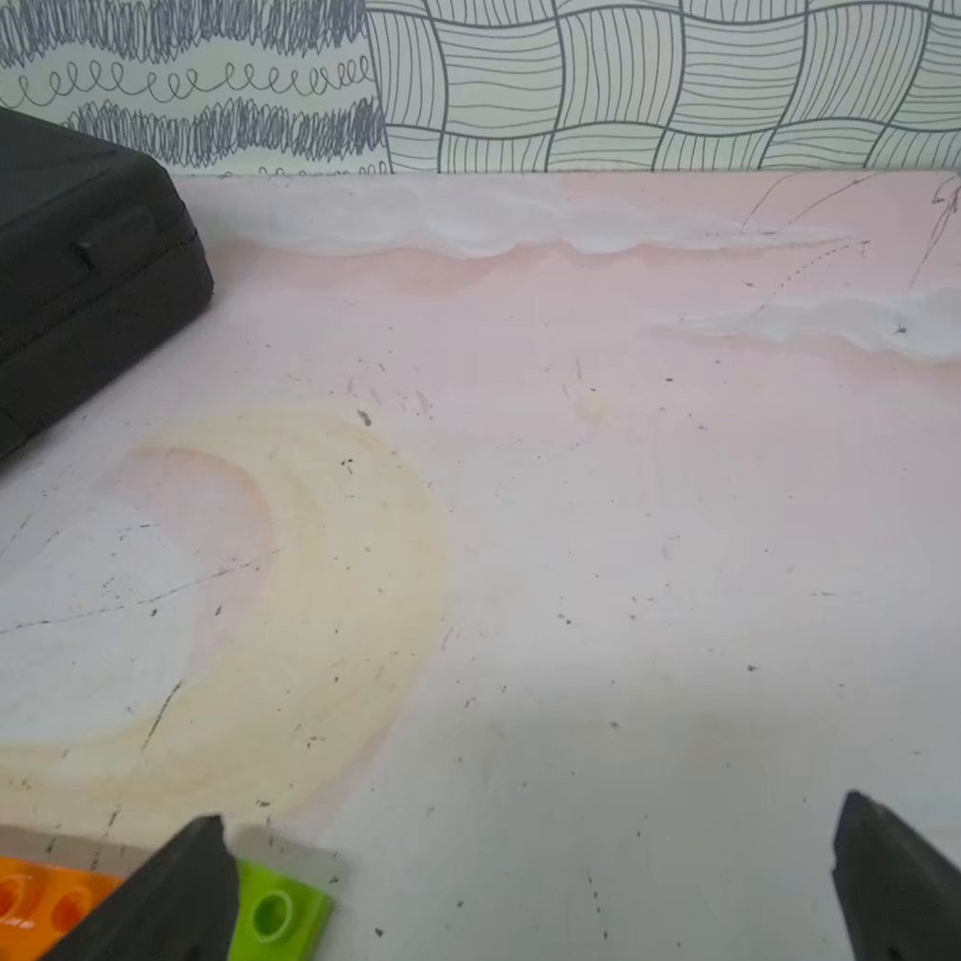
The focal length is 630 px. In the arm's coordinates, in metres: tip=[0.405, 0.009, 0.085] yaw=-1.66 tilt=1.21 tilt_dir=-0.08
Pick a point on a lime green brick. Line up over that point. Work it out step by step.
Lime green brick: at (285, 910)
Spot straight below the gripper: (533, 939)
Error right in the image ≈ -0.055 m
Error up in the image ≈ 0.002 m
Image right, in the arm's axes = (cos(yaw), sin(yaw)) = (cos(-1.66), sin(-1.66)) = (-0.089, -0.996)
Image up, in the arm's axes = (-sin(yaw), cos(yaw)) = (0.996, -0.089)
Move = error right * image right + error up * image up = -0.055 * (-0.089, -0.996) + 0.002 * (0.996, -0.089) = (0.007, 0.055) m
Target = tip + move = (0.405, 0.009) + (0.007, 0.055) = (0.412, 0.064) m
Distance to move = sqrt(0.007^2 + 0.055^2) = 0.055 m
Lined up before the move (within 0.02 m)? 0.055 >= 0.02, so no
